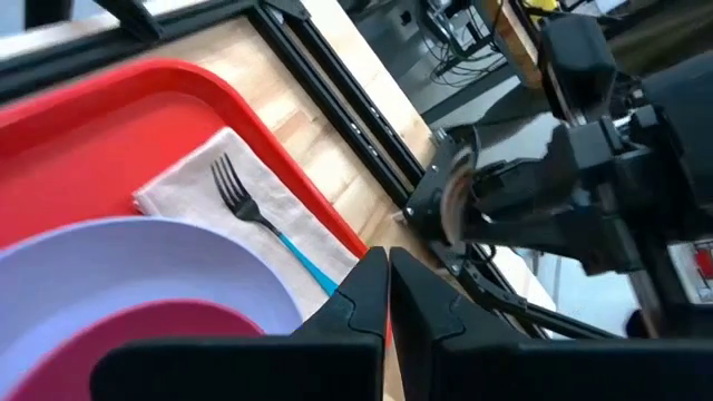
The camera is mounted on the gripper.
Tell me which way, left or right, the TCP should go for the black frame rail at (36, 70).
left

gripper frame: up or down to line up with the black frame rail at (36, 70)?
up

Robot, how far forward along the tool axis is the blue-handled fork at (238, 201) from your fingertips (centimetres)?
22.1

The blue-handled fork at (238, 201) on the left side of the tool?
Yes

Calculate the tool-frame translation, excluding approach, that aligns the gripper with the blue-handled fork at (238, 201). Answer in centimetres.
left 12.3 and down 5.7

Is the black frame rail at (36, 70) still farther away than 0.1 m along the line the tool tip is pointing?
Yes

